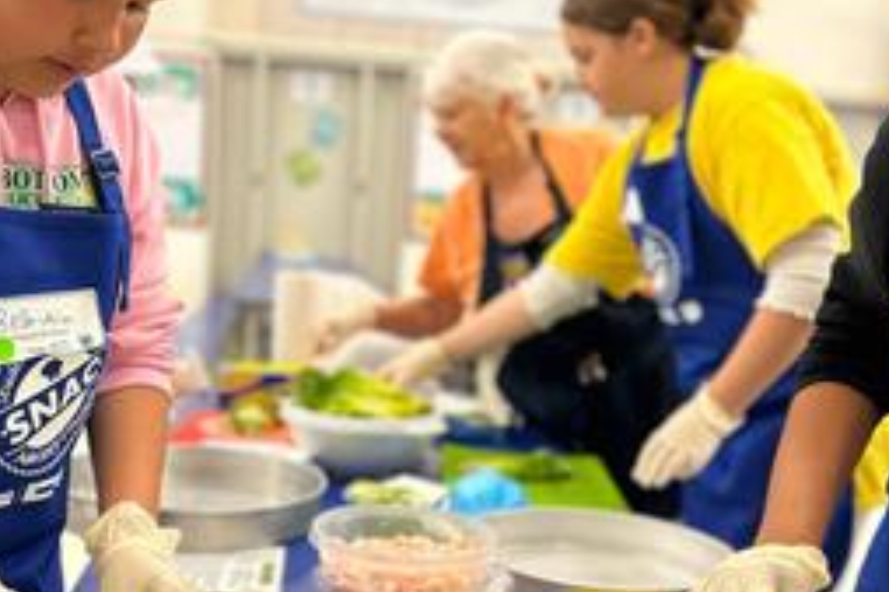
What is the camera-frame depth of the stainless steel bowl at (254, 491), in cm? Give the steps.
Edges: (161, 498), (325, 498)
Physical size across the view ≈ 26.3 cm
Size in pixels = 325 - 161 = 164 px
Focal length ≈ 1210 px
Depth = focal length × physical size / size in pixels = 1210 × 26.3 / 164 = 194.0 cm
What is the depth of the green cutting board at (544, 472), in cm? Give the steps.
Edges: (440, 478), (620, 492)
Physical size across the view ≈ 33.2 cm
Size in pixels = √((620 - 440)² + (492 - 478)²) = 181 px
Depth = focal length × physical size / size in pixels = 1210 × 33.2 / 181 = 221.9 cm
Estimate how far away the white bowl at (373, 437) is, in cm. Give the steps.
Edges: (282, 418), (445, 429)
Physical size across the view ≈ 29.1 cm
Size in pixels = √((445 - 282)² + (429 - 418)²) = 163 px
Depth = focal length × physical size / size in pixels = 1210 × 29.1 / 163 = 216.0 cm
